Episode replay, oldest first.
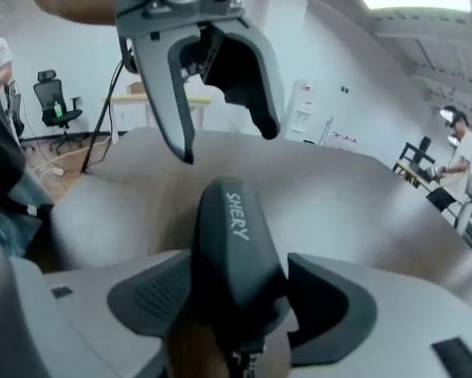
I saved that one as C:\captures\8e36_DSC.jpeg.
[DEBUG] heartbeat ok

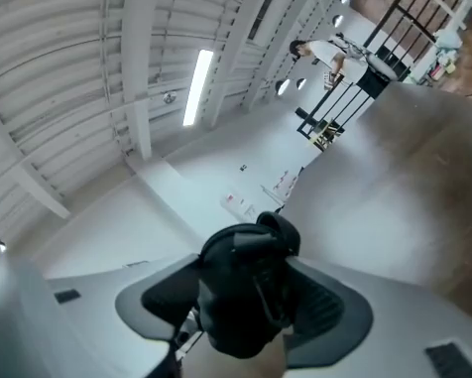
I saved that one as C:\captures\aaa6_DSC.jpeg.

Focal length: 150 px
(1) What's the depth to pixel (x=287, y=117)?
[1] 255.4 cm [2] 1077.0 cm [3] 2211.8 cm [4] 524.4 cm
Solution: 4
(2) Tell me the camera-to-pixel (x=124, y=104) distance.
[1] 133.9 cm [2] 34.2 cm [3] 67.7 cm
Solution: 1
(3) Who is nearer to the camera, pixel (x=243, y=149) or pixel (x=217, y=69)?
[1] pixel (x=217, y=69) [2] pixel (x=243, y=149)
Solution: 1
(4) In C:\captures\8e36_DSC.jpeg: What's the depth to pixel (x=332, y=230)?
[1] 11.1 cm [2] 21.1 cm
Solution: 2
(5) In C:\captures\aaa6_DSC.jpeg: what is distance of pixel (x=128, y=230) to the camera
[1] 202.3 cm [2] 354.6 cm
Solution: 1
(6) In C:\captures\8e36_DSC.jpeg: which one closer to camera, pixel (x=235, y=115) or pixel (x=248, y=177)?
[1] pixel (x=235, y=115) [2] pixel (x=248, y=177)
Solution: 2
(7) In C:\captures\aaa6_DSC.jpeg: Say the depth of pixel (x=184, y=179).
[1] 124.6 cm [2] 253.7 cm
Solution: 2
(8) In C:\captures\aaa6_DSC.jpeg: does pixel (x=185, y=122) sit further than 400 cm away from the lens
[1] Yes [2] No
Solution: 2
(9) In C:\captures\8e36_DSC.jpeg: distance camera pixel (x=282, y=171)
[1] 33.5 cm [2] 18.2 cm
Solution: 1
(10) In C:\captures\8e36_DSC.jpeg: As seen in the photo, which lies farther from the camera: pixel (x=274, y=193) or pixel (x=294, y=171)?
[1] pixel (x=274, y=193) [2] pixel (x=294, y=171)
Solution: 2
